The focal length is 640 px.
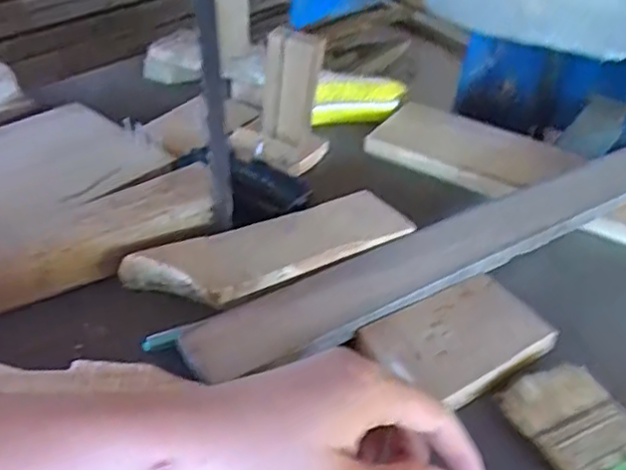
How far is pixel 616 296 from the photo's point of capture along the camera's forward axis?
1.516 feet

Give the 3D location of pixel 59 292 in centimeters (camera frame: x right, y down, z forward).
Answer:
(-16.5, 3.7, 41.7)

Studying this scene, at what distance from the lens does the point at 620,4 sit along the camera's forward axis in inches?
9.45

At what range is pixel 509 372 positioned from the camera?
0.39 metres

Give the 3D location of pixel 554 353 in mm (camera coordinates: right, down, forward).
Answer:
(155, 76, 413)

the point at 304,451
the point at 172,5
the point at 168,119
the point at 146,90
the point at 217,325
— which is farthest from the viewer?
the point at 172,5

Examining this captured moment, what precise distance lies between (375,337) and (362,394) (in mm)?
115

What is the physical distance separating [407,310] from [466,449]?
0.377 ft

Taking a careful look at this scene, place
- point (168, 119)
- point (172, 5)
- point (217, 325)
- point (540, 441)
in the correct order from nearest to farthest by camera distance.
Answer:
point (540, 441) < point (217, 325) < point (168, 119) < point (172, 5)

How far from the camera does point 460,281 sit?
0.44 meters

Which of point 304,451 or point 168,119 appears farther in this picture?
point 168,119

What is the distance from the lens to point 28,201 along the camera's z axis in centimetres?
47.1

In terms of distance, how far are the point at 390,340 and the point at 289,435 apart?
13.7cm

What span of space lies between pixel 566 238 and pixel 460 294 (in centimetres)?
11.0

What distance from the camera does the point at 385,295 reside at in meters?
0.42

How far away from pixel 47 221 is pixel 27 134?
0.15m

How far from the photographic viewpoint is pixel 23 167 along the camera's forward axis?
0.51m

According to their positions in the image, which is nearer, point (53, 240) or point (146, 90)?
point (53, 240)

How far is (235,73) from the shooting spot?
65.0cm

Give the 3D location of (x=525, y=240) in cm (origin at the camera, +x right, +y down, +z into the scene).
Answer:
(15.7, 0.4, 47.5)

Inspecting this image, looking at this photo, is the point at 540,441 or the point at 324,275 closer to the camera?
the point at 540,441

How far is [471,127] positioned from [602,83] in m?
0.24

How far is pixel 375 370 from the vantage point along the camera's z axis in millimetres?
291
